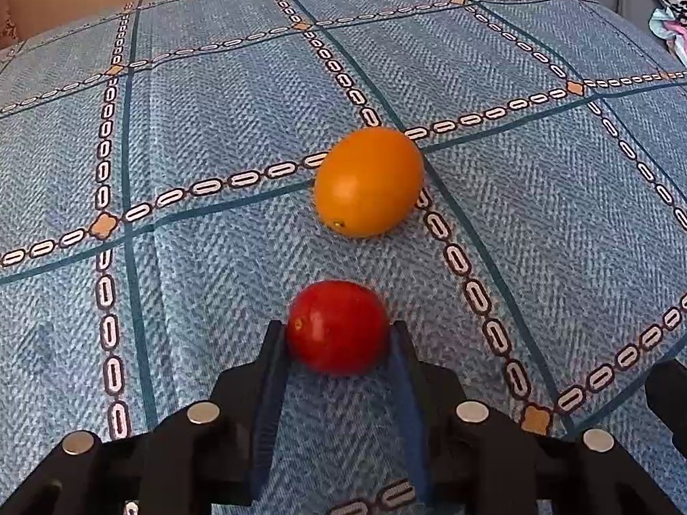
Using top-left origin pixel coordinates, which of the red tomato located at 337,329 or the orange fruit located at 371,175 has the maximum vertical coordinate?
Answer: The red tomato
Which is safer from a crop that removes the bottom part of the photo, the orange fruit located at 371,175 or the red tomato located at 337,329?
Answer: The orange fruit
